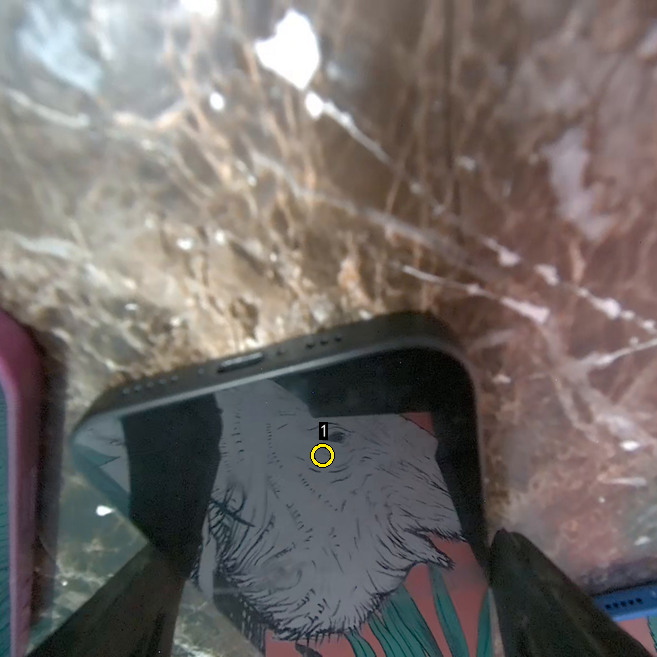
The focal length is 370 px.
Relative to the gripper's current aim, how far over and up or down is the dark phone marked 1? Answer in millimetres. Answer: left by 2 millimeters, then up by 40 millimeters
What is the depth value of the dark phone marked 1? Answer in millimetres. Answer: about 67 millimeters
